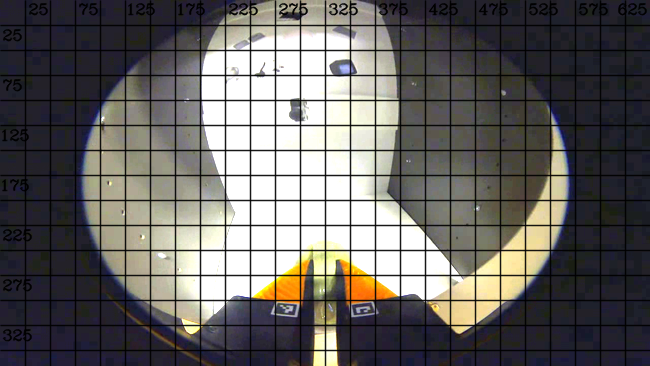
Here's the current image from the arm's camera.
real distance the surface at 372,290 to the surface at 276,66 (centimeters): 34.8
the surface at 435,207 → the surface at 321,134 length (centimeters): 24.0
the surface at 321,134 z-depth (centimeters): 27.4
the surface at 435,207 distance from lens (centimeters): 21.4
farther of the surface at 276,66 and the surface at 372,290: surface at 276,66
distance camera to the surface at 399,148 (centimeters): 30.0
